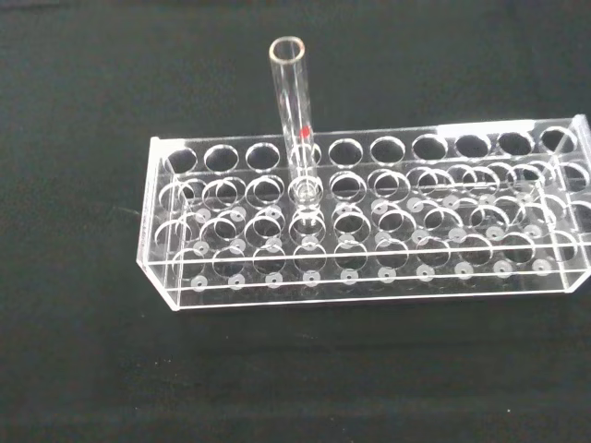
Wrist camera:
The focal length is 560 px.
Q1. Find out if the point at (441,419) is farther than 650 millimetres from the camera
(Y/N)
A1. N

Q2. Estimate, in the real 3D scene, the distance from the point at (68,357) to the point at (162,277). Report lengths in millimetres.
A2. 86 millimetres

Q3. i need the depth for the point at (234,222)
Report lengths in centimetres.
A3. 32.8 centimetres

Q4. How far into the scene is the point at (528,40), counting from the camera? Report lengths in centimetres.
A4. 45.6 centimetres

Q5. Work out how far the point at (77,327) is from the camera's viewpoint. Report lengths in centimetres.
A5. 35.2 centimetres

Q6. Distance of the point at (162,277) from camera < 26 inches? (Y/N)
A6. Y

